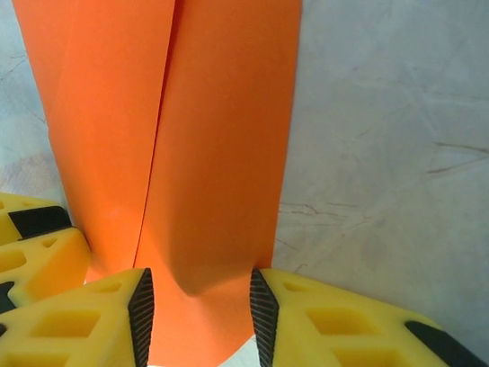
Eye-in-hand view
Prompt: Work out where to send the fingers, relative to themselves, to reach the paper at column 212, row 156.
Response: right: 0.2 centimeters, up: 3.5 centimeters, forward: 0.7 centimeters

